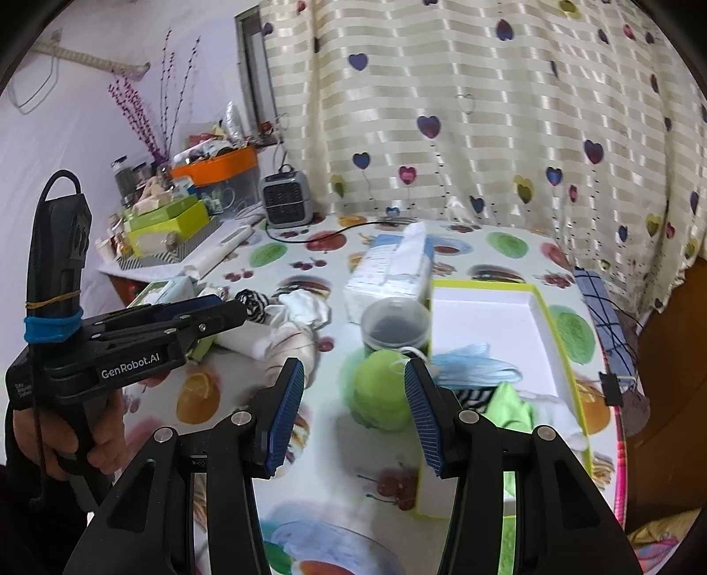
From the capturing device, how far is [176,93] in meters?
0.65

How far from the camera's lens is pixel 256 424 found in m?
0.07

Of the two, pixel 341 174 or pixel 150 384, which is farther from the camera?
pixel 341 174

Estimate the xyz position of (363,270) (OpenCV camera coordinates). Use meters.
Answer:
(0.014, -0.030, 0.320)

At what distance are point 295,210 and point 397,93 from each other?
1.302ft

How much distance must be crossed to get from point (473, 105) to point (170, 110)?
1.04 meters

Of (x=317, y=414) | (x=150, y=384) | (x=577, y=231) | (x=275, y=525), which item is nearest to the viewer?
(x=275, y=525)

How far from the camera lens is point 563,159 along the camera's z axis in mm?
440

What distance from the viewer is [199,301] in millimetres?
199

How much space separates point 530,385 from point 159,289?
534mm

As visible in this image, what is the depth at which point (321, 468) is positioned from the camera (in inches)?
8.08

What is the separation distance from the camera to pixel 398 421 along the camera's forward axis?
0.21 metres

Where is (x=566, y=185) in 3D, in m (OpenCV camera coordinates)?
(0.535, -0.277, 0.478)

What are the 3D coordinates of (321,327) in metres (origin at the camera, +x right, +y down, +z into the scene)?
(-0.040, 0.040, 0.349)

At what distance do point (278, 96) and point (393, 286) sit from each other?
61.5 cm

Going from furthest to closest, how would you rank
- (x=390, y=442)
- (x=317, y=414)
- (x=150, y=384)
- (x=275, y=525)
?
(x=150, y=384) > (x=317, y=414) > (x=390, y=442) > (x=275, y=525)

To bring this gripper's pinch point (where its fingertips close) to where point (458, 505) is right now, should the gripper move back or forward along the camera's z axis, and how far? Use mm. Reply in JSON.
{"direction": "back", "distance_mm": 83}

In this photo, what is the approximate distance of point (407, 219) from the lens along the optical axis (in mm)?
604

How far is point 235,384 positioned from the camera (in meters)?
0.29

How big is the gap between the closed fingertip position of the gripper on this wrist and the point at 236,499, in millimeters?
89

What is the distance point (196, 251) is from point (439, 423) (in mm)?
743

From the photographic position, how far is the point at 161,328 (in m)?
0.12

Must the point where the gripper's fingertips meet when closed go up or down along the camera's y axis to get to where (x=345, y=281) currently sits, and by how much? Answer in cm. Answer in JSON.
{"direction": "up", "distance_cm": 6.0}

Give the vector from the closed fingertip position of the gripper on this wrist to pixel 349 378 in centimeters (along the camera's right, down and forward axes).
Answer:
(-0.3, 5.1, 15.3)

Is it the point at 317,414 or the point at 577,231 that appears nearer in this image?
the point at 317,414

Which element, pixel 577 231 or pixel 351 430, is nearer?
pixel 351 430

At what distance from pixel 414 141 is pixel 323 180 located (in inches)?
10.84
